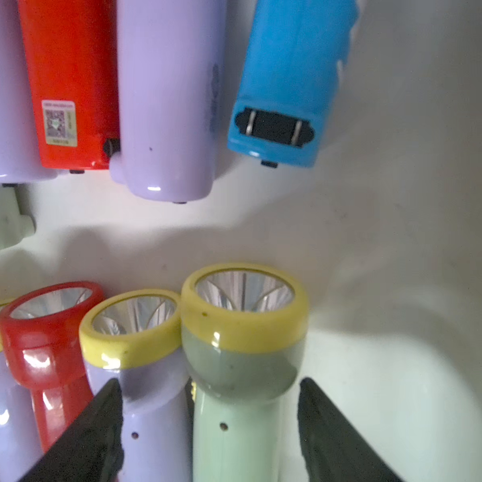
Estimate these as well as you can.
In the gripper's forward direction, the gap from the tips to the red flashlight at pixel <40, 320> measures 26 millimetres.
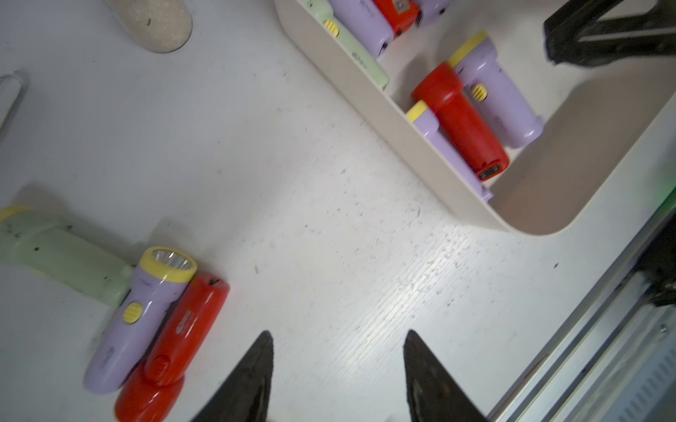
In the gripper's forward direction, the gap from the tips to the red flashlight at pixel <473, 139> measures 183 millimetres.
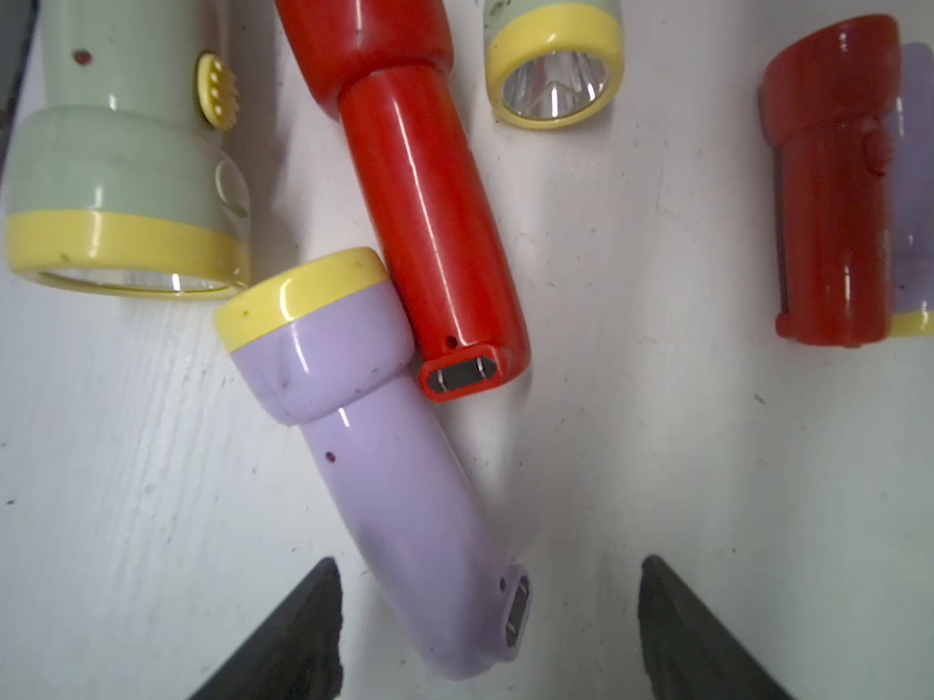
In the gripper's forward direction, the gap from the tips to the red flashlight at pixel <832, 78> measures 124 millimetres.
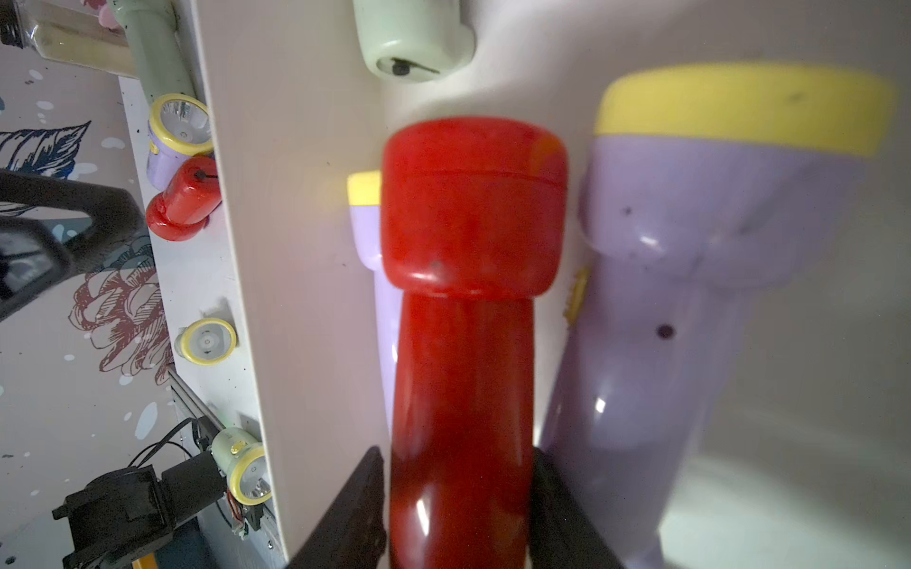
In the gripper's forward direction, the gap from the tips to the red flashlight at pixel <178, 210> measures 223 millimetres.
